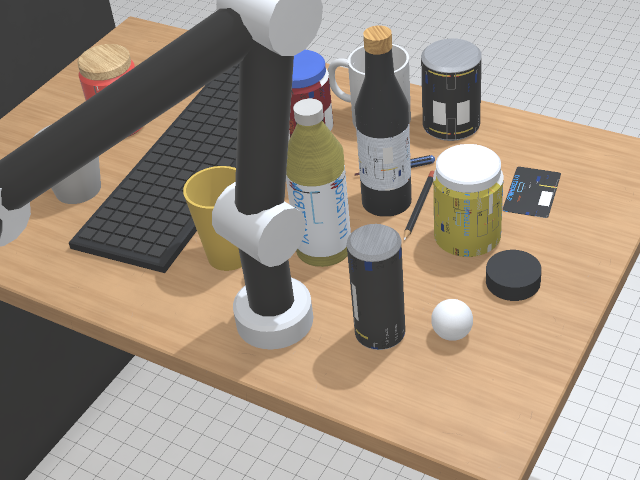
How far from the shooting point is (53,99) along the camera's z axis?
1486mm

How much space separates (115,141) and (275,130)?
14.7cm

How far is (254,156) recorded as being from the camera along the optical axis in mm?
963

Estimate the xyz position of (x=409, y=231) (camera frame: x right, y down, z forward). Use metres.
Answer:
(0.103, -0.010, 1.206)

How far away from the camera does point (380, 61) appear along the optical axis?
111.2 cm

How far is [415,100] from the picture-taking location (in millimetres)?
1409

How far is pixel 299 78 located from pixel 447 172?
0.268 metres

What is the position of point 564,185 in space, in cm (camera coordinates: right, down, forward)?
(29.2, -6.5, 125.3)

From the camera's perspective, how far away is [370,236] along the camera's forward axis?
1.015 m

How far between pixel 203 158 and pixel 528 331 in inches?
18.81

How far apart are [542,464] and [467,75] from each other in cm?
77.9

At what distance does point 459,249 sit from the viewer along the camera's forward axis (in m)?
1.162

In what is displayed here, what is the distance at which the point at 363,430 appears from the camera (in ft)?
3.314

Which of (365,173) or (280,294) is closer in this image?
(280,294)

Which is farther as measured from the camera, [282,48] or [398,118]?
[398,118]

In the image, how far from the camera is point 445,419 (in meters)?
1.011

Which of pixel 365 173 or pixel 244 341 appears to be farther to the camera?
pixel 365 173
